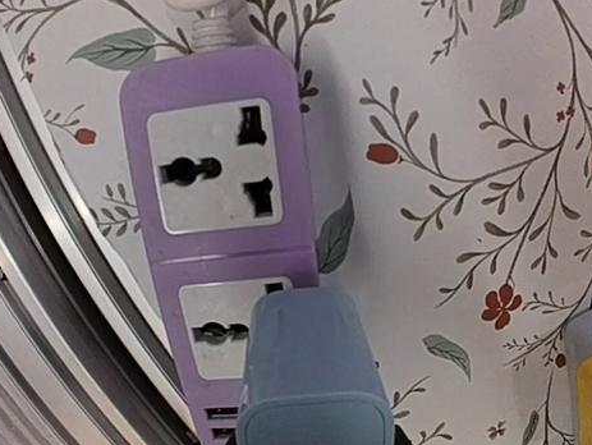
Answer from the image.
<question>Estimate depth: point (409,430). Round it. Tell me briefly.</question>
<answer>Close to 0.17 meters.</answer>
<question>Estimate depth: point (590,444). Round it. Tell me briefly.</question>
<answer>Close to 0.13 meters.</answer>
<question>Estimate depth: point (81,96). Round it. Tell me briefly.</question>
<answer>Close to 0.14 meters.</answer>
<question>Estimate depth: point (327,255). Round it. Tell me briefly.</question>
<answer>Close to 0.15 meters.</answer>
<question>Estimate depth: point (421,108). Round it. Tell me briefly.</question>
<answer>Close to 0.14 meters.</answer>
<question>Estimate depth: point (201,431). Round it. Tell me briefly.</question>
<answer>Close to 0.14 meters.</answer>
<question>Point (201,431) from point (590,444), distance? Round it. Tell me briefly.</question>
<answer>It comes to 0.15 meters.</answer>
